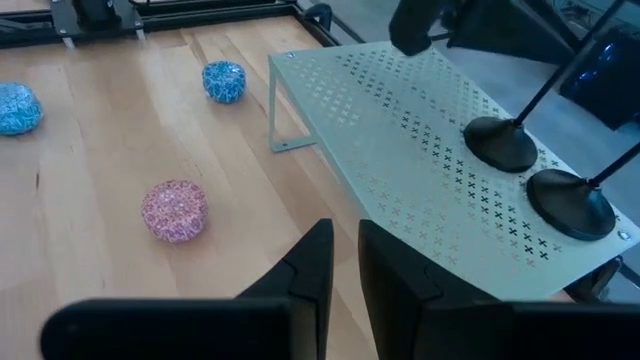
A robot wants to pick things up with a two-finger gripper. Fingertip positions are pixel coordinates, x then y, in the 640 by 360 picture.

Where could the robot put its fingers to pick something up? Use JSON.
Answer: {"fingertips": [[138, 232], [216, 205]]}

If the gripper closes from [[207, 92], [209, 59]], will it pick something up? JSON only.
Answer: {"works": false, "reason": "finger_hits_object"}

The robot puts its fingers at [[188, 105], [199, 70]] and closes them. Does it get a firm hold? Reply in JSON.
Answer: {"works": false, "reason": "slips"}

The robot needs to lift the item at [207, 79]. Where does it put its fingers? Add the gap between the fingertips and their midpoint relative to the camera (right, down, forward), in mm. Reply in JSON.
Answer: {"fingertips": [[196, 89], [252, 88]], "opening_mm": 83, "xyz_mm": [-143, -136, 498]}

